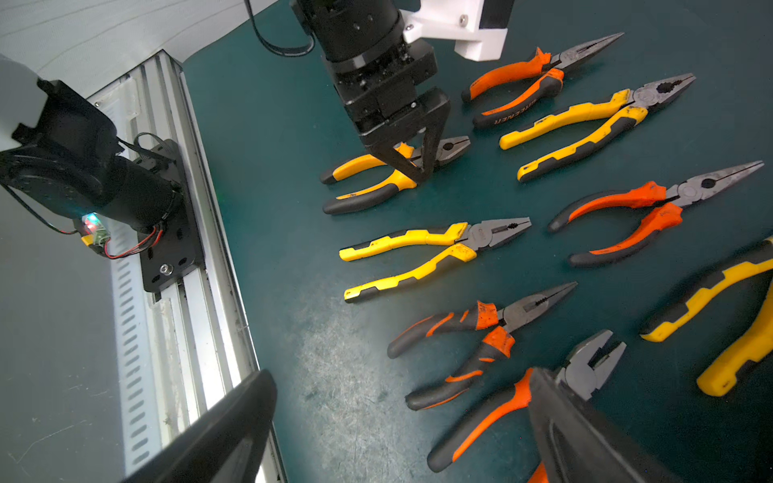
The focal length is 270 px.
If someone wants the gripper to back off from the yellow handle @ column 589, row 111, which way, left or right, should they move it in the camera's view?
left
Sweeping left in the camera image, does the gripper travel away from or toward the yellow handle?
away from
